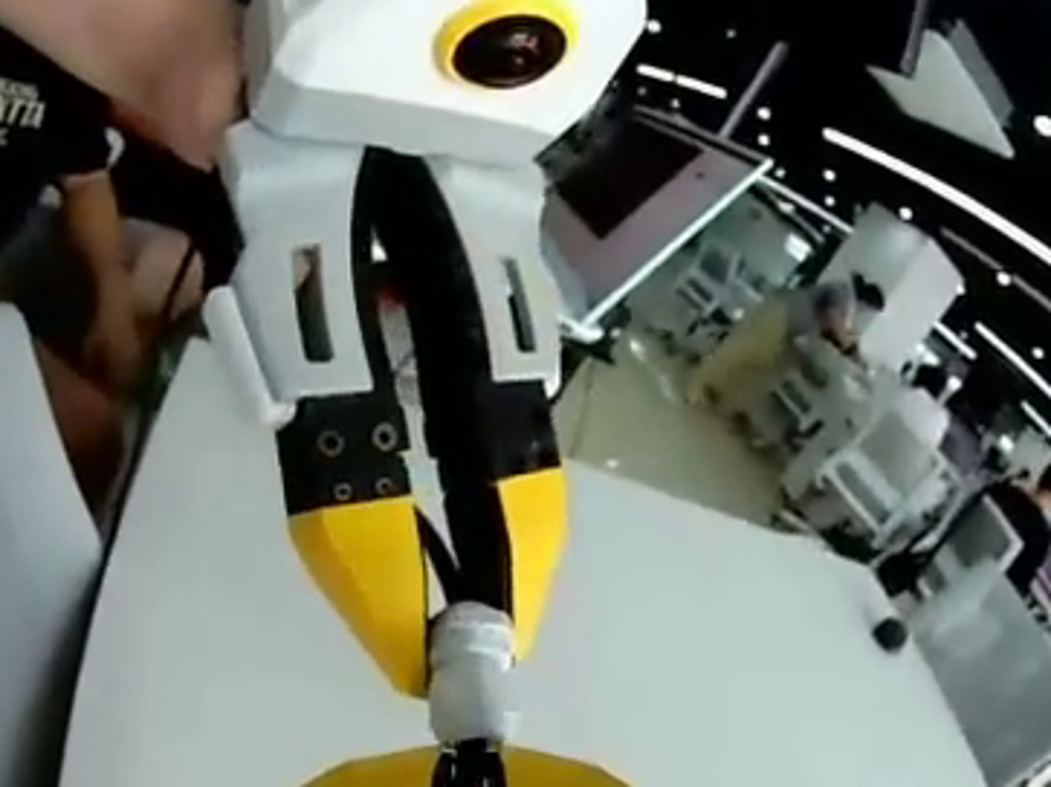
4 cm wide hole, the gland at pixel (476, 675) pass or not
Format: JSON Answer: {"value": true}
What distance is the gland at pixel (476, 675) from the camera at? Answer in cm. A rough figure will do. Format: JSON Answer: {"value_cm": 12}
